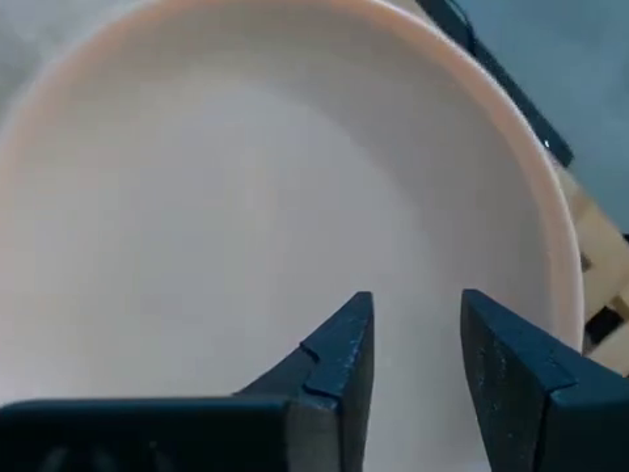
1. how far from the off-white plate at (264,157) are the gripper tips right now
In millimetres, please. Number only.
75
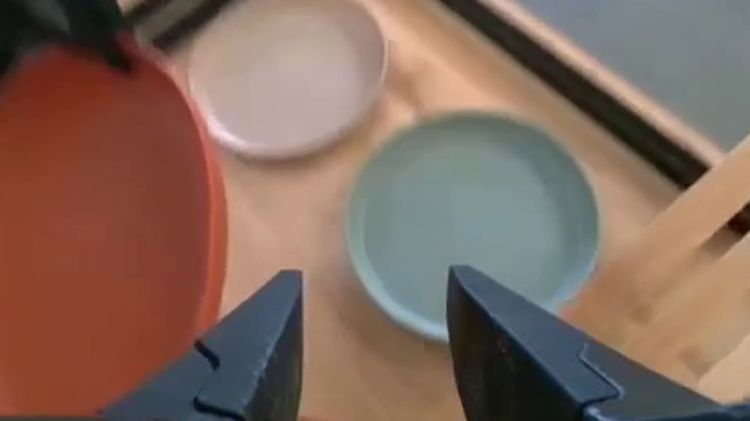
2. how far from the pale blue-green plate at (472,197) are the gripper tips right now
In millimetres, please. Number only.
370
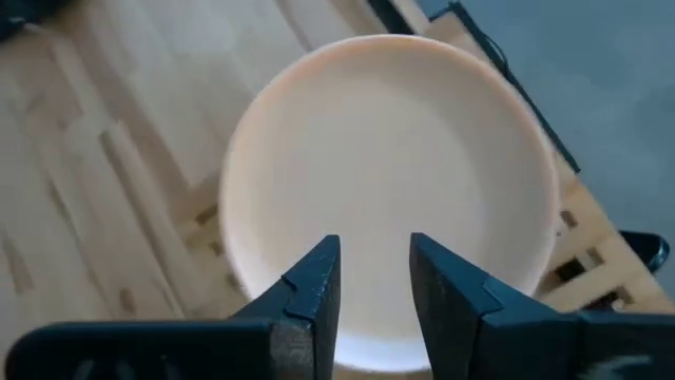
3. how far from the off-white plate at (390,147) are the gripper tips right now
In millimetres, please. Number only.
113
